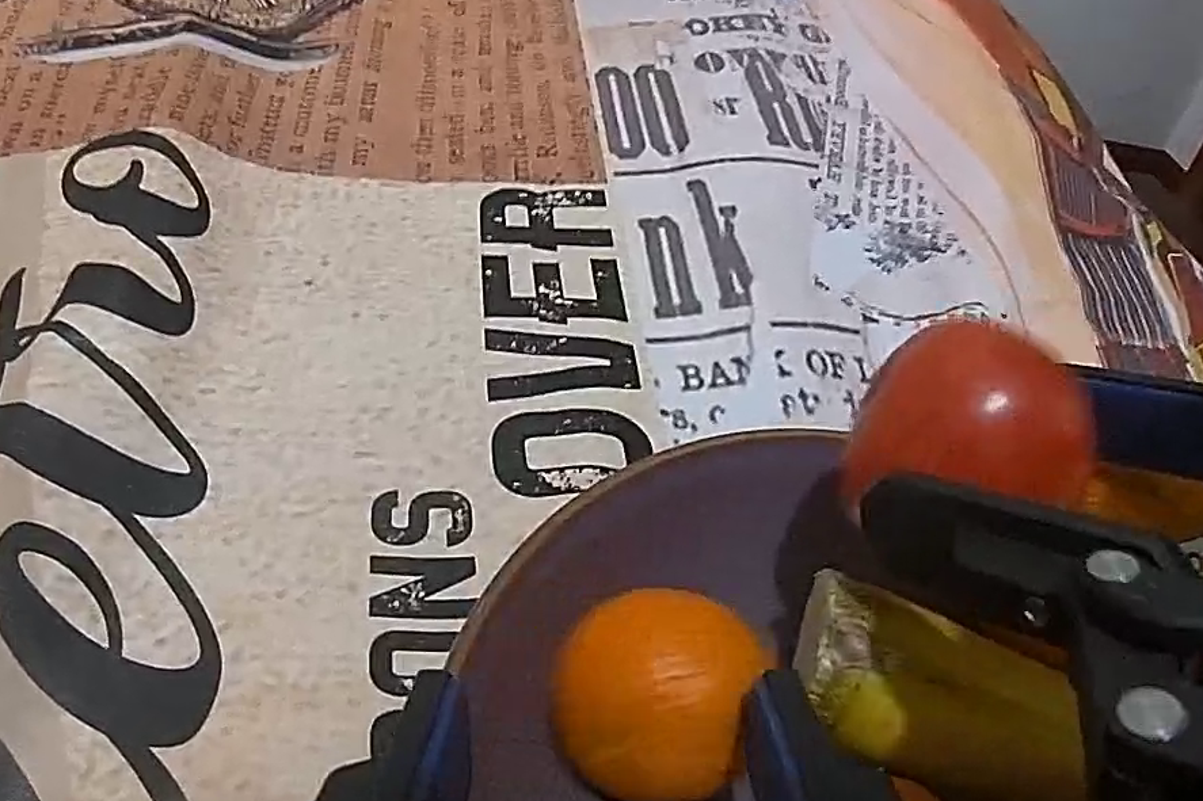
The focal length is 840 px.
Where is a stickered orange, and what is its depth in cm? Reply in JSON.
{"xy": [651, 674], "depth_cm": 12.0}
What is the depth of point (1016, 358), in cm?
12.9
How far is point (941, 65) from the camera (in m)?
0.317
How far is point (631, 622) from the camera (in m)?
0.129
